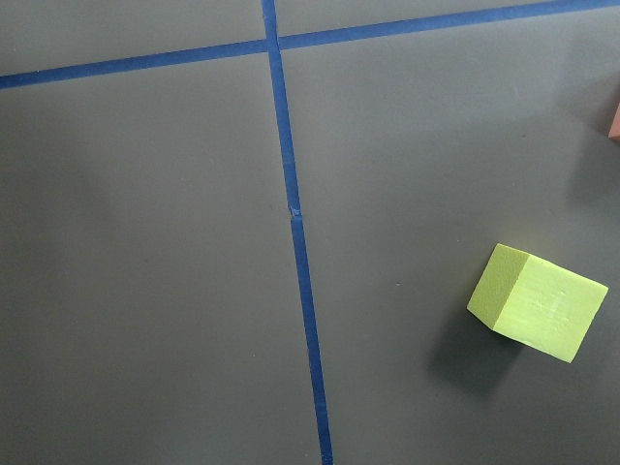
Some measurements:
**Question:** Point [356, 344] — depth in cm? Answer in JSON.
**Answer:** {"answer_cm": 37.7}

**Question:** What's the range from the camera to point [236, 82] in cm? Answer in JSON.
**Answer:** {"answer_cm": 35.4}

**Question:** Depth reading at point [173, 130] in cm? Answer in JSON.
**Answer:** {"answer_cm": 35.8}

**Question:** What depth would a depth sensor at the camera report for point [37, 362] in cm? Answer in JSON.
**Answer:** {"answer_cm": 37.9}

